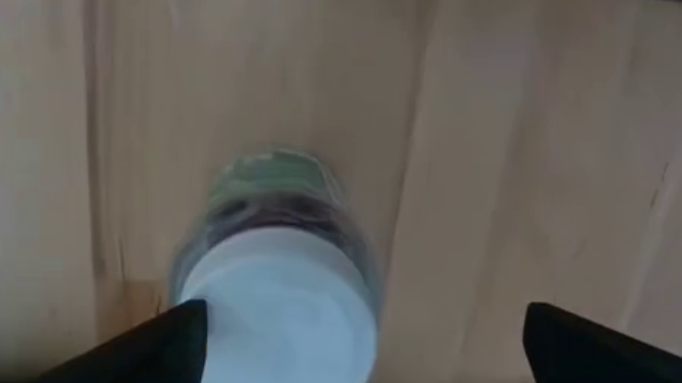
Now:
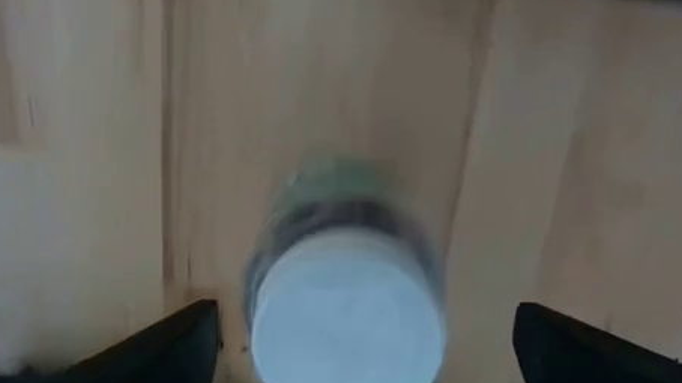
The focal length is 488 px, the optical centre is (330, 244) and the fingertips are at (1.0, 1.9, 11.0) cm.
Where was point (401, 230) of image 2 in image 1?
[334, 225]
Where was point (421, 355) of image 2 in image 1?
[351, 360]
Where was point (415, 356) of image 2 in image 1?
[345, 358]
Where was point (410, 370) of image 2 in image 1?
[339, 376]
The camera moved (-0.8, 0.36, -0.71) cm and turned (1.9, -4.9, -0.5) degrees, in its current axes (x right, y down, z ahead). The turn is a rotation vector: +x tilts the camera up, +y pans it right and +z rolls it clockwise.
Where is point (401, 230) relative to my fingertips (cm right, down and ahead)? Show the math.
In image 1: (334, 225)
Lens distortion: small
Without the rotation = (334, 225) rotated by (-1.9, 4.9, 0.5) degrees = (376, 241)
Shift in x = 376 - 401 = -25 px
Pixels from centre = 376 - 330 = 46 px
Depth = (focal length * move right - pixels from centre * move ahead) / shift = (488 * (-0.8) - 46 * (-0.71)) / (-25) = (-390.4 - (-32.66)) / (-25) = -357.74 / (-25) = 14.3 cm
Right of the camera = (x - centre x) * depth / focal length = (401 - 330) * 14.3 / 488 = 2.1 cm
Down from the camera = (y - centre y) * depth / focal length = (230 - 244) * 14.3 / 488 = -0.4 cm
From the fingertips = (right, down, depth) - fingertips = (2.1, -0.4, 14.3) - (1.0, 1.9, 11.0) = (1.1, -2.3, 3.3) cm
Is that point where the fingertips would close? no
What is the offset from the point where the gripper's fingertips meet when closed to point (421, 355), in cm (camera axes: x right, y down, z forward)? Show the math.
In image 1: (351, 360)
Lens distortion: small
Without the rotation = (351, 360) rotated by (-1.9, 4.9, 0.5) degrees = (392, 379)
Shift in x = 392 - 421 = -29 px
Pixels from centre = 392 - 330 = 62 px
Depth = (focal length * move right - pixels from centre * move ahead) / shift = (488 * (-0.8) - 62 * (-0.71)) / (-29) = (-390.4 - (-44.02)) / (-29) = -346.38 / (-29) = 11.9 cm
Right of the camera = (x - centre x) * depth / focal length = (421 - 330) * 11.9 / 488 = 2.2 cm
Down from the camera = (y - centre y) * depth / focal length = (355 - 244) * 11.9 / 488 = 2.7 cm
From the fingertips = (right, down, depth) - fingertips = (2.2, 2.7, 11.9) - (1.0, 1.9, 11.0) = (1.2, 0.8, 0.9) cm
Is that point where the fingertips would close? maybe
